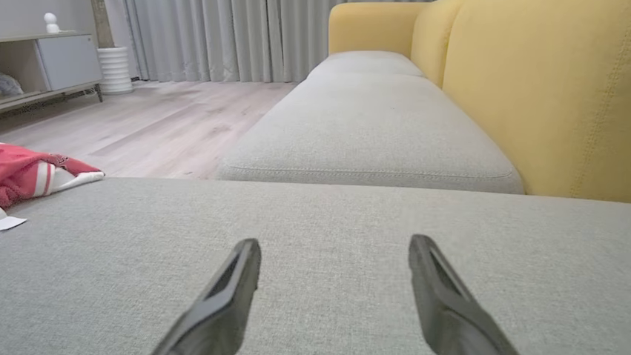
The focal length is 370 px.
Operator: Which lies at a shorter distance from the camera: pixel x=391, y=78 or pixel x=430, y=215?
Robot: Pixel x=430, y=215
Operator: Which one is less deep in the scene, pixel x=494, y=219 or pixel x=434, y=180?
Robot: Pixel x=494, y=219
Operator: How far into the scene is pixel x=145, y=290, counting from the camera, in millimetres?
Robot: Roughly 264 mm
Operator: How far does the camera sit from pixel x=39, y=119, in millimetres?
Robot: Roughly 2512 mm
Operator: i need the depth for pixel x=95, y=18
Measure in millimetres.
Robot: Roughly 3211 mm
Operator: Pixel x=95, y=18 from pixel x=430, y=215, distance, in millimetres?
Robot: Roughly 3696 mm
